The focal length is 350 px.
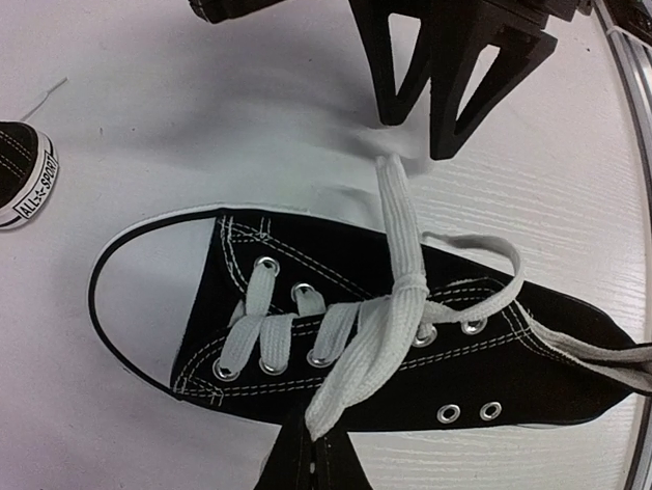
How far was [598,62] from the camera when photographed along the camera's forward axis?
0.216 metres

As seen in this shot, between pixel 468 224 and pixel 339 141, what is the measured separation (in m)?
0.080

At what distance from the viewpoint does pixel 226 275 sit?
12.6 cm

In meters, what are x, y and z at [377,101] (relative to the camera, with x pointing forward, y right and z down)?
(0.173, 0.027, -0.075)

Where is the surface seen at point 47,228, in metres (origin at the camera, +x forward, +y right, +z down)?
(0.162, -0.163, -0.009)

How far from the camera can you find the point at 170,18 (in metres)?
0.203

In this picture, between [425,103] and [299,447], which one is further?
[425,103]

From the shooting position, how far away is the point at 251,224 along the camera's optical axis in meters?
0.134

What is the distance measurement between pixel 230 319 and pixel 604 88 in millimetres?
317

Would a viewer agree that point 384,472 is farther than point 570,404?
Yes

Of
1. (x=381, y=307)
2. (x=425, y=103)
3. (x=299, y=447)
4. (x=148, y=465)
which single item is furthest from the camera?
(x=425, y=103)

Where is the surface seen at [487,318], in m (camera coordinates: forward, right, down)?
(0.112, 0.056, 0.025)

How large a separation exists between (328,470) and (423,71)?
18.4 centimetres

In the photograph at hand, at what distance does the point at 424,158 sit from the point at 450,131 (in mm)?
41

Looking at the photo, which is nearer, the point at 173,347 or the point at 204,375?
the point at 204,375

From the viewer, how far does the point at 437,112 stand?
0.132 meters

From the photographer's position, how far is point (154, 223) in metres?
0.166

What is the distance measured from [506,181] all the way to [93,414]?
0.839ft

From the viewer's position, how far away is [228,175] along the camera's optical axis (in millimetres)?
174

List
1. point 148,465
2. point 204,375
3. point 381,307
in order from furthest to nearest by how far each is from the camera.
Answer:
point 148,465 → point 204,375 → point 381,307

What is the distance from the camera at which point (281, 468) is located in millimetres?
63

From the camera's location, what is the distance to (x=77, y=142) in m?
0.176
